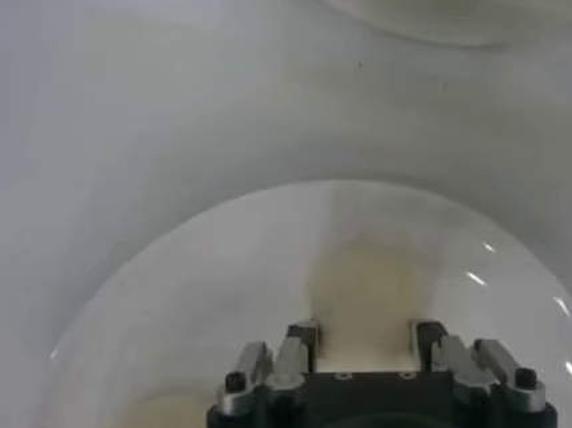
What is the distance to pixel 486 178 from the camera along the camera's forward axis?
246 mm

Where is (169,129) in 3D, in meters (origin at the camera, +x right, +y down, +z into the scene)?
(-0.060, -0.045, 0.244)

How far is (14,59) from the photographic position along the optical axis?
24.4 cm

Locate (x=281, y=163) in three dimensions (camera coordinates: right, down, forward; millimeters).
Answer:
(-1, -27, 245)

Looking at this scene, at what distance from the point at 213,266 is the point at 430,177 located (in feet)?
0.42

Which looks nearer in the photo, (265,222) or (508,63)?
(265,222)

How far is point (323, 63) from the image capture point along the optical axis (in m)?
0.25

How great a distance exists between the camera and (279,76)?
245 mm

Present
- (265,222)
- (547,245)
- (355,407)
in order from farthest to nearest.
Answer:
(547,245) > (265,222) > (355,407)

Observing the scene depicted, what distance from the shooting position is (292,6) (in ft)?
0.81

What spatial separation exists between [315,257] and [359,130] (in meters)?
0.08

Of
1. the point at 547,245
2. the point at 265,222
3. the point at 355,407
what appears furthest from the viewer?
the point at 547,245

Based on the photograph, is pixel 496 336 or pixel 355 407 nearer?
pixel 355 407

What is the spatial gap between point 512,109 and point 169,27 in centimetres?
19.7

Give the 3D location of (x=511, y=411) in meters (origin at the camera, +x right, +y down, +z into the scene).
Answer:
(0.072, 0.063, 0.130)

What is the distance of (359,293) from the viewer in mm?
234

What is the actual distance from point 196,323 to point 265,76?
0.444 ft

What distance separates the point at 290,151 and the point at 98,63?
10.8 cm

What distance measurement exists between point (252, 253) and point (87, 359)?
0.09m

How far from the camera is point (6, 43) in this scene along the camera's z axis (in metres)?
0.24

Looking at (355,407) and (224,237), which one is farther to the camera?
(224,237)

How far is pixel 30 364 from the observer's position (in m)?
0.24

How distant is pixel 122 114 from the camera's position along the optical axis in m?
0.24
